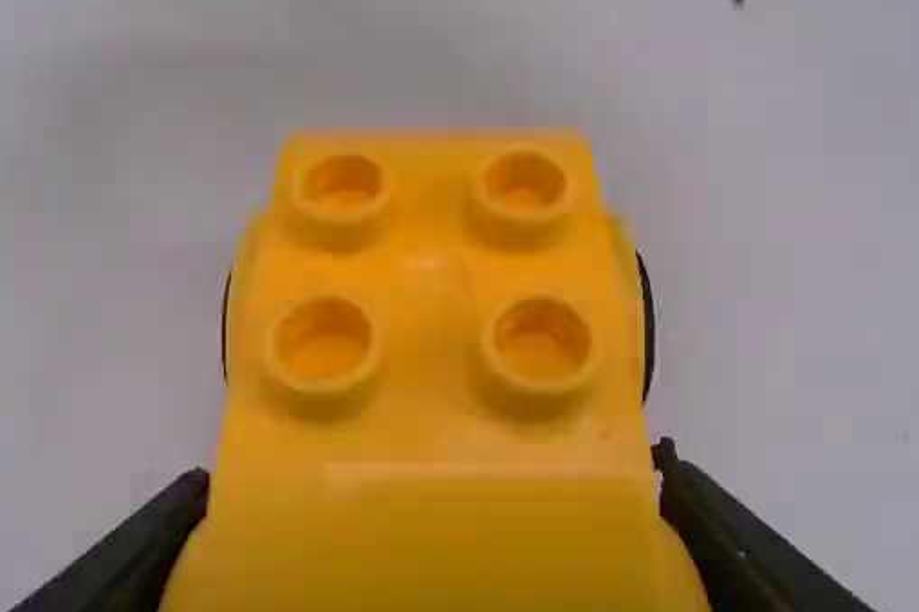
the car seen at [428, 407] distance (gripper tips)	4.6 cm
